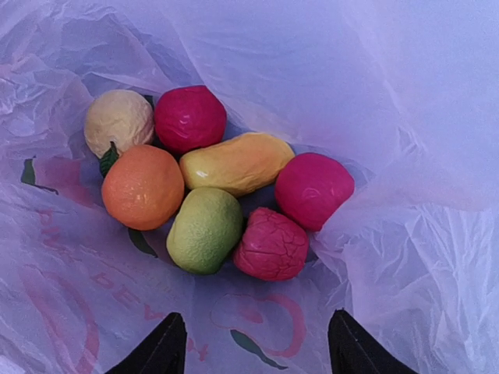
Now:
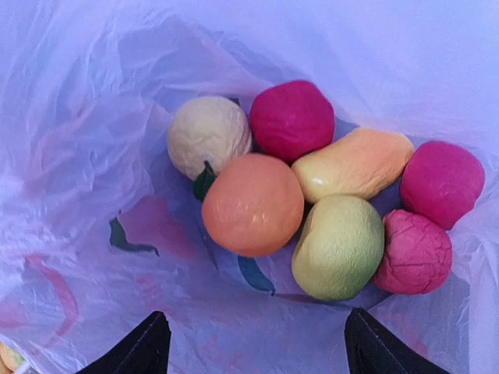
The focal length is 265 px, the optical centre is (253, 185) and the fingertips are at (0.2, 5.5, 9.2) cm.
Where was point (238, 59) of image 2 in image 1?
[157, 61]
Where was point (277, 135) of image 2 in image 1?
[171, 130]
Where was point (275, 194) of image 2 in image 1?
[155, 179]
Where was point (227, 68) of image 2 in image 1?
[146, 66]
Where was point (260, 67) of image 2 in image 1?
[174, 71]
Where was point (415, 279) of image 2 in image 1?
[263, 265]
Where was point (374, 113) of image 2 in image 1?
[264, 122]
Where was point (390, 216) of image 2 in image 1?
[255, 211]
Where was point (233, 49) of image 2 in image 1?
[156, 52]
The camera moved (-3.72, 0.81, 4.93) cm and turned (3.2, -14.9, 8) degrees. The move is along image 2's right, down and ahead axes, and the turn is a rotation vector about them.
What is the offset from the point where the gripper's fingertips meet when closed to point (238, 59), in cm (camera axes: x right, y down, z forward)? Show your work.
Same point in image 1: (157, 61)
Lens distortion: too large to triangulate
Depth ≈ 20.9 cm
Right of the camera ≈ -1.3 cm
Down from the camera ≈ -10.8 cm
Offset = (right, down, depth) - fingertips = (-1.3, -10.8, 20.9) - (0.2, 5.5, 9.2) = (-1.5, -16.3, 11.7) cm
Would closing now pinch that exact spot? no
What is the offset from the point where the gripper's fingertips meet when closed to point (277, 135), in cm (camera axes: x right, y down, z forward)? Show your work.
Same point in image 1: (171, 130)
Lens distortion: too large to triangulate
Depth ≈ 20.4 cm
Right of the camera = (x - centre x) * depth / focal length = (277 - 253) * 20.4 / 265 = 1.8 cm
Down from the camera = (y - centre y) * depth / focal length = (135 - 185) * 20.4 / 265 = -3.8 cm
Offset = (right, down, depth) - fingertips = (1.8, -3.8, 20.4) - (0.2, 5.5, 9.2) = (1.6, -9.3, 11.2) cm
Would closing now pinch that exact spot? no
